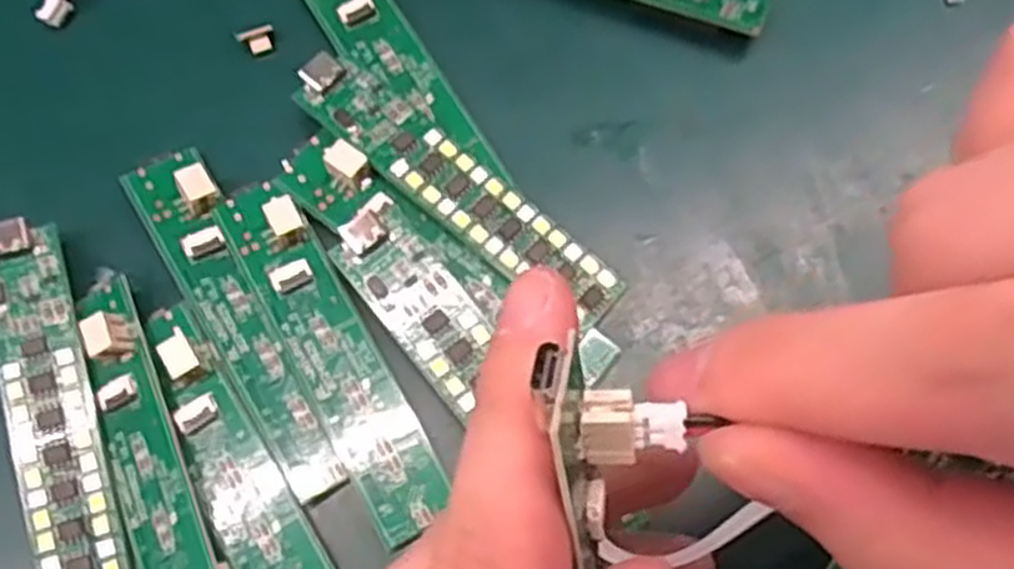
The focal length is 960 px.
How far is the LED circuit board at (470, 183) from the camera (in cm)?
21.0
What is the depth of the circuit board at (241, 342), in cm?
20.2
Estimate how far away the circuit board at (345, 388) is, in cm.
20.0
